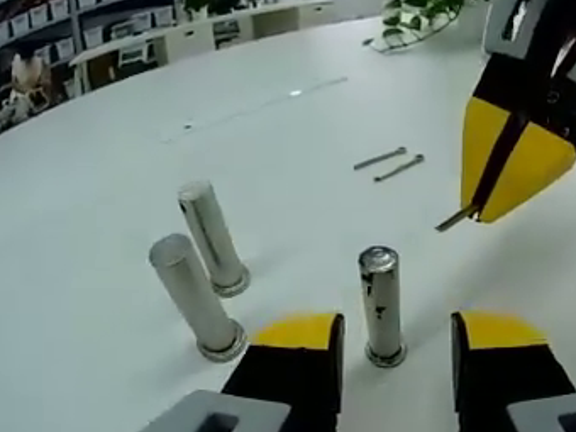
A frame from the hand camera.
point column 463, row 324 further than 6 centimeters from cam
yes
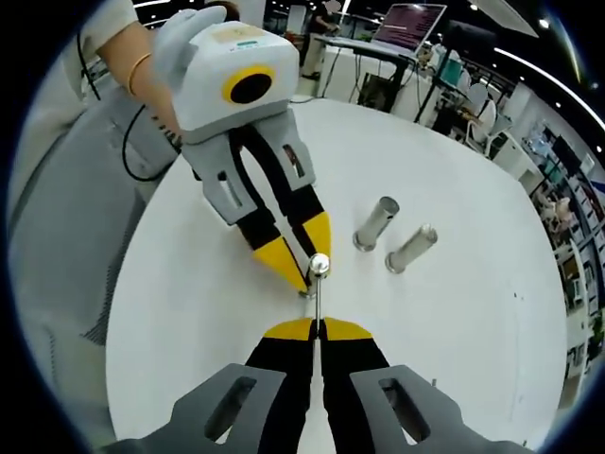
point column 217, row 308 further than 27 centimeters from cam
no
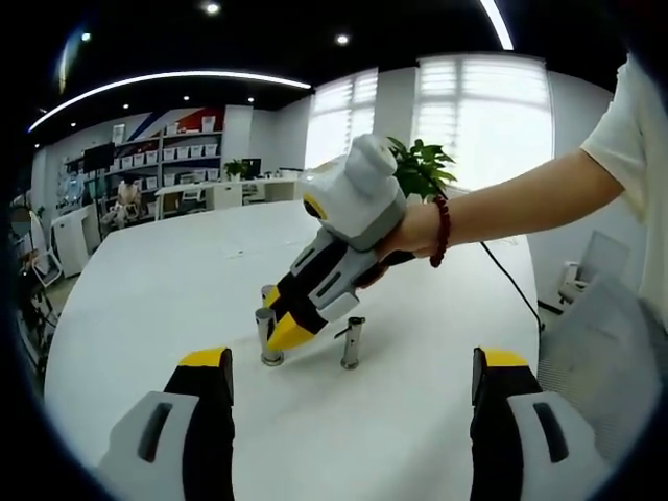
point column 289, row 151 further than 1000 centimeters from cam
no
